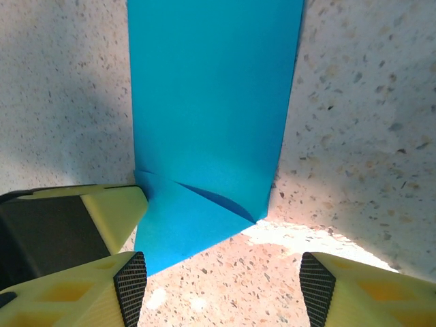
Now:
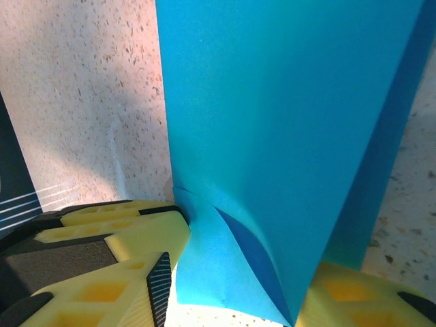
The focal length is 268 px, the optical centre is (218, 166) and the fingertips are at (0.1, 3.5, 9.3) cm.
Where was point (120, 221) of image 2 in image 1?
[90, 190]
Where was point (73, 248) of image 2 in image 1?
[52, 202]
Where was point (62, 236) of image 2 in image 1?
[40, 196]
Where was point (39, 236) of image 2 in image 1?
[18, 198]
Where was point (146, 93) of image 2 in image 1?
[116, 93]
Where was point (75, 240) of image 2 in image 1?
[53, 198]
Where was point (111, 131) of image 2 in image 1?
[79, 128]
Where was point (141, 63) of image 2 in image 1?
[113, 69]
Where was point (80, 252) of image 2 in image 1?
[59, 205]
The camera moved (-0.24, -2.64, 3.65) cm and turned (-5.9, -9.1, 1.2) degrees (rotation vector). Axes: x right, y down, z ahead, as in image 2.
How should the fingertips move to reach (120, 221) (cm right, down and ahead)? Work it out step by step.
In image 1: (90, 190)
Lens distortion: small
Corrected for the turn = (90, 190) rotated by (5.9, 9.1, -1.2) degrees = (140, 164)
Parallax in y = 164 - 221 = -57 px
Pixels from centre = 164 - 166 = -2 px
Depth = (focal length * move down - pixels from centre * move ahead) / parallax = (268 * (-2.64) - (-2) * 3.65) / (-57) = (-707.52 - (-7.3)) / (-57) = -700.22 / (-57) = 12.3 cm
Right of the camera = (x - centre x) * depth / focal length = (120 - 218) * 12.3 / 268 = -4.5 cm
Down from the camera = (y - centre y) * depth / focal length = (221 - 166) * 12.3 / 268 = 2.5 cm
Offset = (right, down, depth) - fingertips = (-4.5, 2.5, 12.3) - (0.1, 3.5, 9.3) = (-4.6, -1.0, 3.0) cm
Between the fingers? no
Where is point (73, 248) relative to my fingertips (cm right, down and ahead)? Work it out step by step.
In image 1: (52, 202)
Lens distortion: small
Corrected for the turn = (52, 202) rotated by (5.9, 9.1, -1.2) degrees = (108, 175)
Parallax in y = 175 - 248 = -73 px
Pixels from centre = 175 - 166 = 9 px
Depth = (focal length * move down - pixels from centre * move ahead) / parallax = (268 * (-2.64) - 9 * 3.65) / (-73) = (-707.52 - 32.85) / (-73) = -740.37 / (-73) = 10.1 cm
Right of the camera = (x - centre x) * depth / focal length = (73 - 218) * 10.1 / 268 = -5.5 cm
Down from the camera = (y - centre y) * depth / focal length = (248 - 166) * 10.1 / 268 = 3.1 cm
Offset = (right, down, depth) - fingertips = (-5.5, 3.1, 10.1) - (0.1, 3.5, 9.3) = (-5.6, -0.4, 0.8) cm
Between the fingers? no
